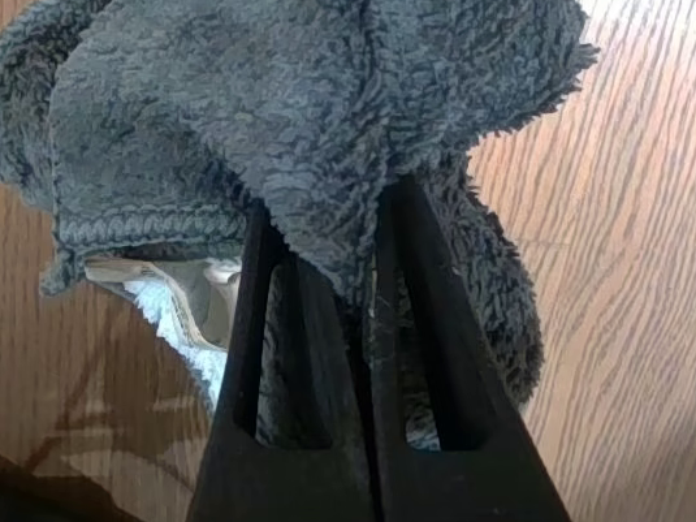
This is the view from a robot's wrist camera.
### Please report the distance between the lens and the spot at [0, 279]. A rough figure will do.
The camera is 0.50 m from the spot at [0, 279].

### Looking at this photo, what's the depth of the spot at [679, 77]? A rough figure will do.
About 0.48 m from the camera.

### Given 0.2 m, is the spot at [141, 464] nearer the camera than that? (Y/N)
N

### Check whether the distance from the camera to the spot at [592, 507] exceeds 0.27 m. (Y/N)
Y

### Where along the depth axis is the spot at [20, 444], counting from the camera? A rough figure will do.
I'd estimate 0.55 m.

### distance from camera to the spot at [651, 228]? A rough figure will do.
I'd estimate 0.52 m.

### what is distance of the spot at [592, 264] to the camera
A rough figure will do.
Roughly 0.53 m.

